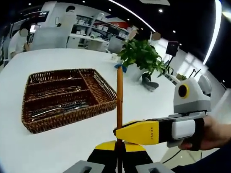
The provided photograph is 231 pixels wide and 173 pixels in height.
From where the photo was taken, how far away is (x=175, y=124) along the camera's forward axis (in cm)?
7.6

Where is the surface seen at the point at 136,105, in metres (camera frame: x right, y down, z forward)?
(0.107, 0.096, 0.427)

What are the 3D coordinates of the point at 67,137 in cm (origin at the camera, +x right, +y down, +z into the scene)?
(-13.6, 13.5, 19.1)

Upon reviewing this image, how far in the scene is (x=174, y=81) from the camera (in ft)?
8.272

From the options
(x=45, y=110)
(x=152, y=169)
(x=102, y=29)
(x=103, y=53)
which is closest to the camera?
(x=152, y=169)

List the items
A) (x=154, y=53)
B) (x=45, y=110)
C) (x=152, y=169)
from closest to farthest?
1. (x=152, y=169)
2. (x=45, y=110)
3. (x=154, y=53)

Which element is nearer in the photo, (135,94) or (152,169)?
(152,169)

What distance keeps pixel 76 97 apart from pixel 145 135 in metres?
0.283

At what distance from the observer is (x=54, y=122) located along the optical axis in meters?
0.186

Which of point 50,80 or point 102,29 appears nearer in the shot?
point 50,80

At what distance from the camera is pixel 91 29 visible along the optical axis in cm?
309.5

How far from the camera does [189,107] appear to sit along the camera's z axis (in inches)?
4.24

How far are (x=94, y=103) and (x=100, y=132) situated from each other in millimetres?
107

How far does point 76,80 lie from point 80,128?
211 mm

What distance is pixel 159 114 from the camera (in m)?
0.437

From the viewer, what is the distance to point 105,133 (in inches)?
9.69

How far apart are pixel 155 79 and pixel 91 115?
937 millimetres

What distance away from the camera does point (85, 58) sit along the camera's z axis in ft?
2.378

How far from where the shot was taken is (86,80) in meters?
0.440

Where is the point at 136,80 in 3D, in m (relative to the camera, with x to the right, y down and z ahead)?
(0.168, -0.049, 0.699)

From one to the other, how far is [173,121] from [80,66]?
595 mm

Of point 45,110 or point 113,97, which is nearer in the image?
point 45,110

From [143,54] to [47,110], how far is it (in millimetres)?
587
